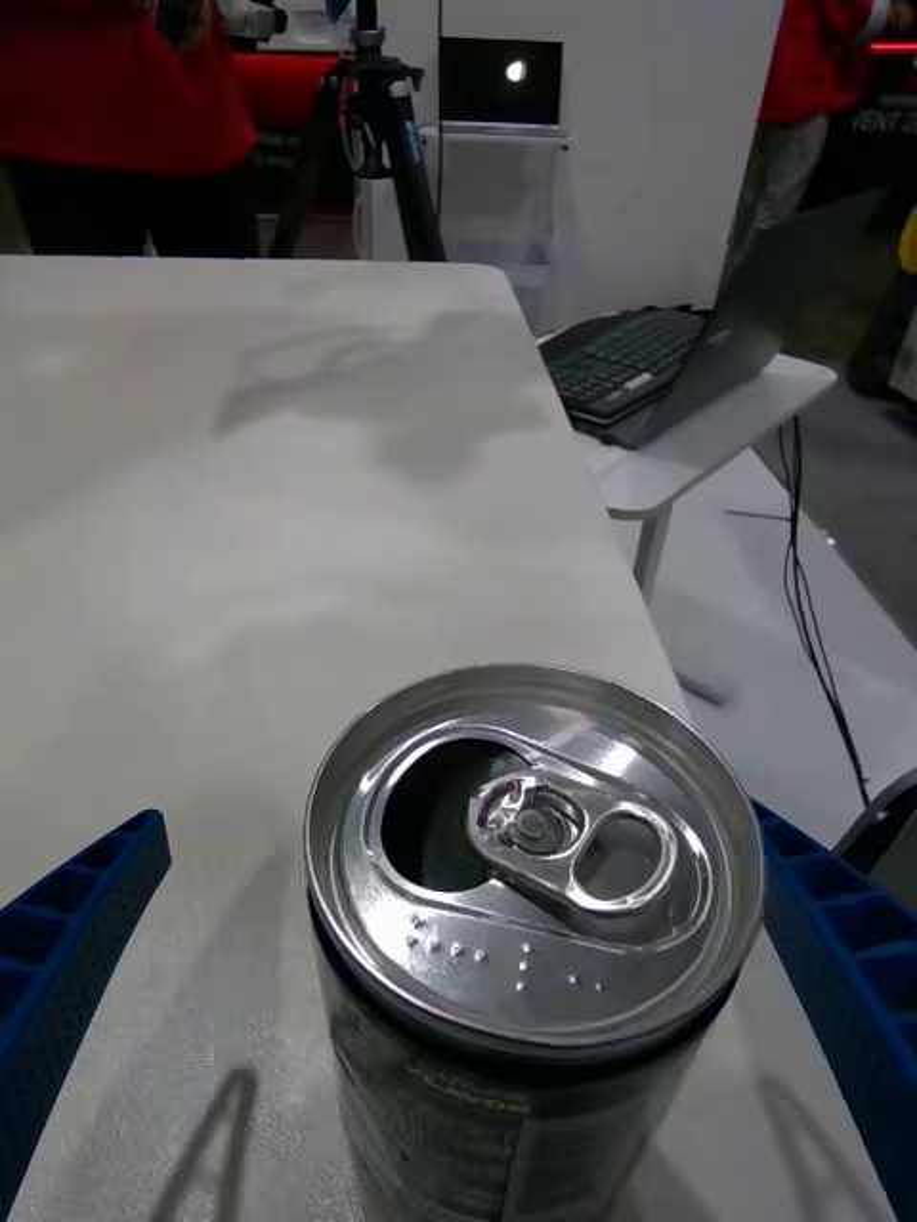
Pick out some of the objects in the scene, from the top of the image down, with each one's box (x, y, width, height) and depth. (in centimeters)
1. black laptop: [541, 191, 344, 258], 88.2 cm
2. small white table: [0, 258, 890, 964], 34.7 cm
3. black keyboard: [541, 309, 164, 117], 90.9 cm
4. white stand: [579, 355, 258, 350], 75.5 cm
5. opened drink can: [306, 664, 458, 558], 8.1 cm

